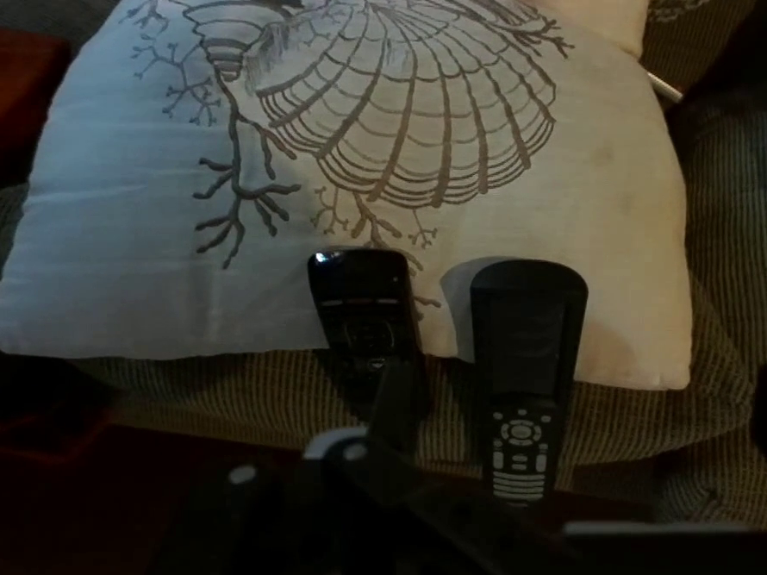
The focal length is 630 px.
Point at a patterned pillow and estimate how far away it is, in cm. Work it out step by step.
Location: (436, 130)
Edges: (35, 165), (684, 200)
Apparent size = √((684 − 35)² + (200 − 165)²) = 650 px
Actual size ≈ 38.8 cm
Depth = focal length × actual size ÷ apparent size = 630 × 38.8 ÷ 650 = 37.6 cm
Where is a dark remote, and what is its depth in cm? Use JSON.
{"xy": [528, 294], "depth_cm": 32.9}
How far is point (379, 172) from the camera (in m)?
0.361
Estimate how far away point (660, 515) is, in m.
0.471
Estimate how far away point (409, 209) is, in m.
0.363
